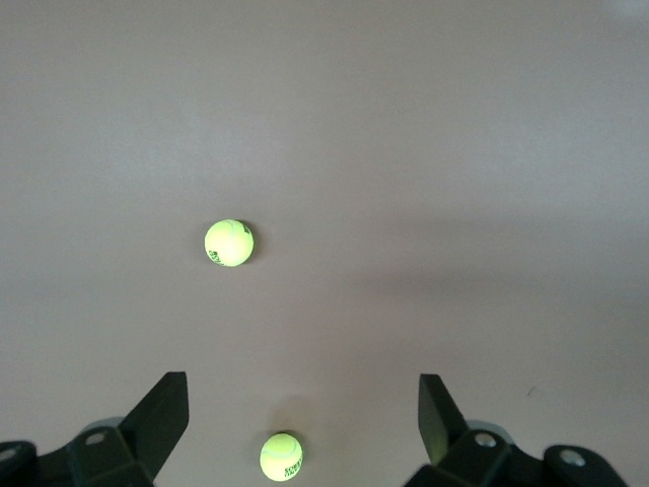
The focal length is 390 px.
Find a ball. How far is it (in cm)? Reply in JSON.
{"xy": [228, 238], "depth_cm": 54.8}
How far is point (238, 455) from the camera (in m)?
0.663
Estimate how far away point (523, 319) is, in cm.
62.7
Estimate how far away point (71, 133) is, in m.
0.573
